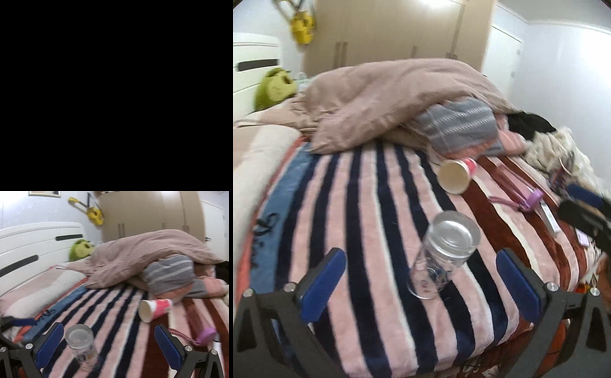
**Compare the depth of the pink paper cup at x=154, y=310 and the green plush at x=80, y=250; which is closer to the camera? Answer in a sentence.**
When the pink paper cup at x=154, y=310 and the green plush at x=80, y=250 are compared by distance to the camera, the closer is the pink paper cup.

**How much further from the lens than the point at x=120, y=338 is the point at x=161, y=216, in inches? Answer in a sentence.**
The difference in camera distance, the point at x=161, y=216 minus the point at x=120, y=338, is 50.6 inches.

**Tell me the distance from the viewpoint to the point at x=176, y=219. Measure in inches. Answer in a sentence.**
In this image, the depth of the point at x=176, y=219 is roughly 60.0 inches.

